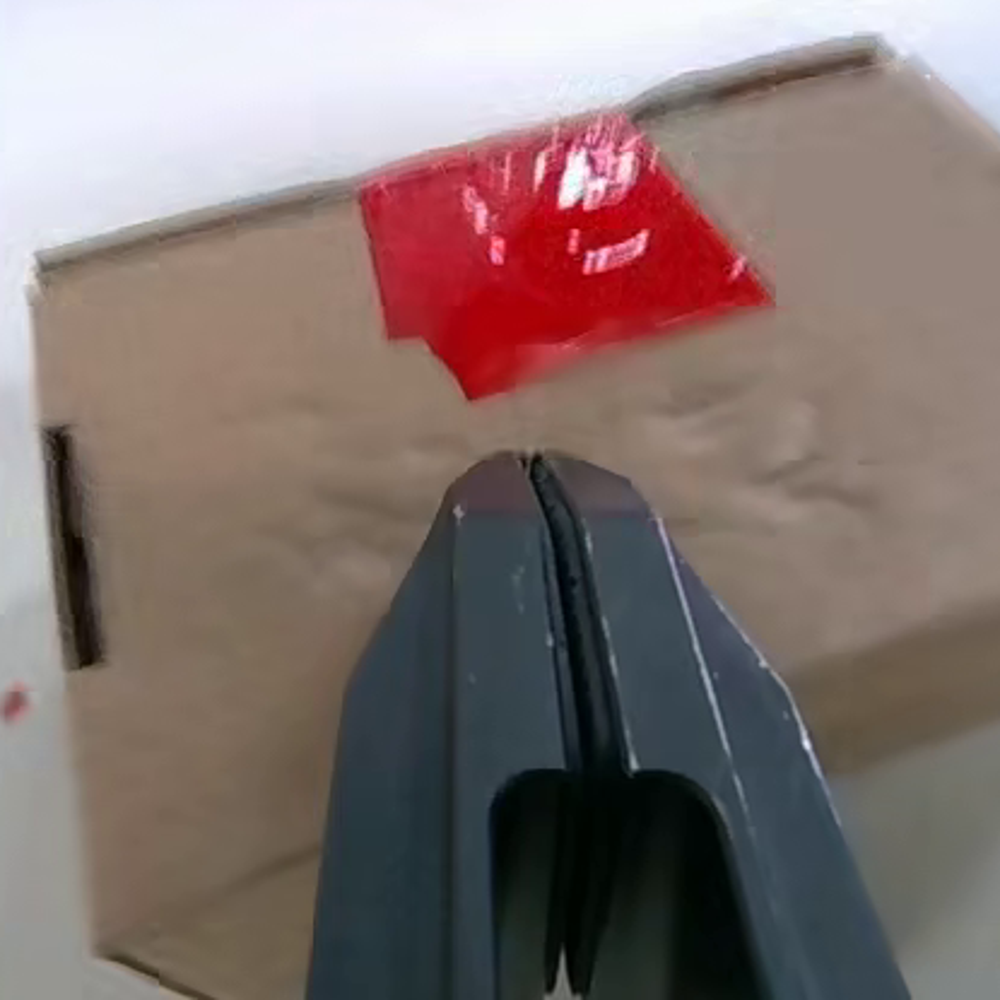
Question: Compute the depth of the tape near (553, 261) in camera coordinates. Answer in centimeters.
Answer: roughly 12.7 cm

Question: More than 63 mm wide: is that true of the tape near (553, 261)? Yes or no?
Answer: no

